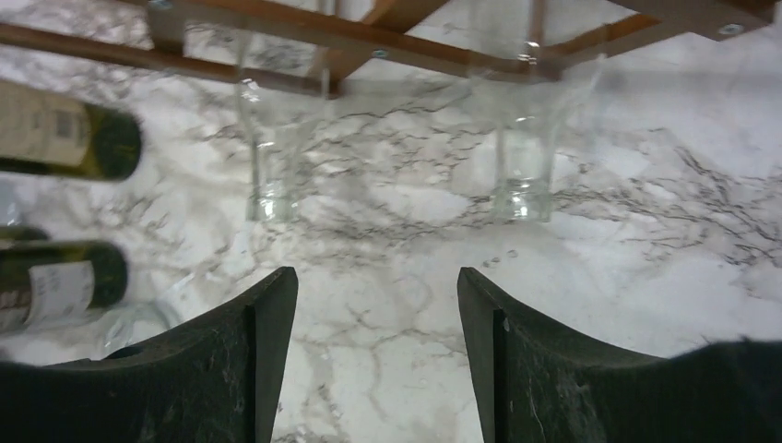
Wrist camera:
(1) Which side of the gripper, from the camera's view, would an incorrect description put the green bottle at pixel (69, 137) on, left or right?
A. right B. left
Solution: A
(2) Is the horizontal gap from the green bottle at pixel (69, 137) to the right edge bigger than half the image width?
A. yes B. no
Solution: A
